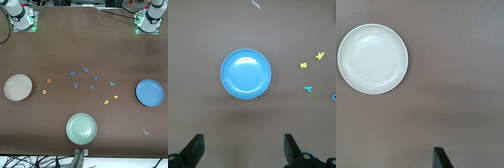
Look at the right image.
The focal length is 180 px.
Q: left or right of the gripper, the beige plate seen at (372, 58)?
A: Left, as far as I can tell.
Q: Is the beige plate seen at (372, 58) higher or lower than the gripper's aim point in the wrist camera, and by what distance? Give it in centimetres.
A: Go 9.2 cm up.
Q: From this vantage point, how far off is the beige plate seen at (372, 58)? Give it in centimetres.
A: 53.4 cm or so.
